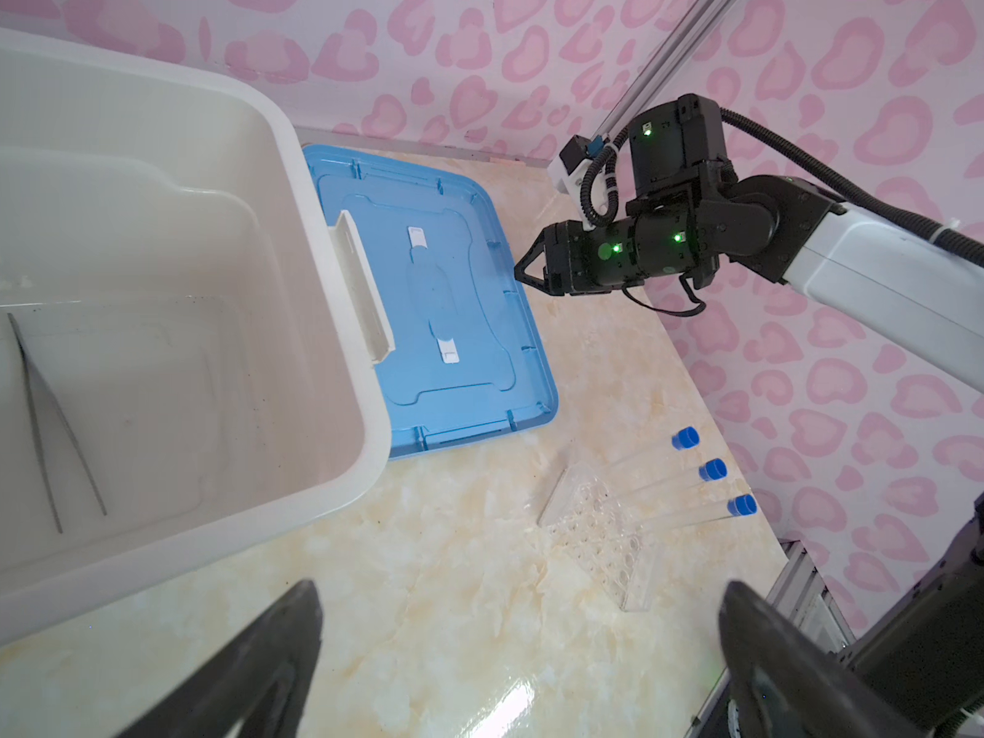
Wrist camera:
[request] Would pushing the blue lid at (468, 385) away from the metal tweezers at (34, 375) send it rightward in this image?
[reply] yes
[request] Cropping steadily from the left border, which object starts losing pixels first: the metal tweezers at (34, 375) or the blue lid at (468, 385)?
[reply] the metal tweezers
